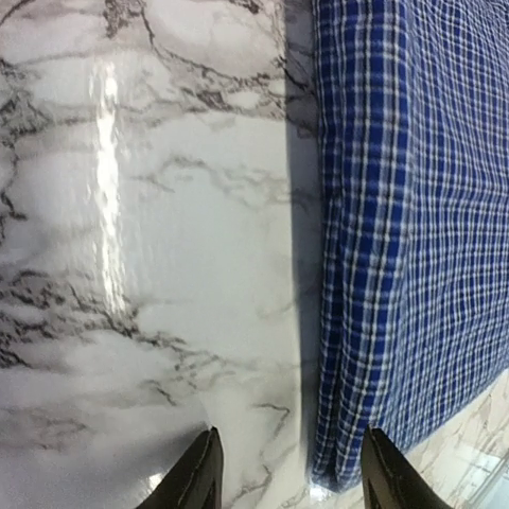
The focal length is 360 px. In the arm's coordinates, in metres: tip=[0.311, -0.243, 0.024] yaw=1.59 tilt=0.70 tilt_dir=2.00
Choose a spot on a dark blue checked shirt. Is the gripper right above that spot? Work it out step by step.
Dark blue checked shirt: pixel (443, 212)
Going straight down, the gripper lands at: (258, 421)
Error right in the picture: about 0.068 m
Error up in the picture: about 0.065 m
Picture right, in the arm's axes = (cos(yaw), sin(yaw)) = (cos(1.59), sin(1.59)) = (-0.019, 1.000)
Picture up, in the arm's axes = (-sin(yaw), cos(yaw)) = (-1.000, -0.019)
Move = error right * picture right + error up * picture up = 0.068 * (-0.019, 1.000) + 0.065 * (-1.000, -0.019) = (-0.066, 0.067) m
Goal = tip + move = (0.311, -0.243) + (-0.066, 0.067) = (0.245, -0.176) m
Distance to move = sqrt((-0.066)^2 + 0.067^2) = 0.094 m
Lined up (within 0.02 m)? 0.094 >= 0.02, so no
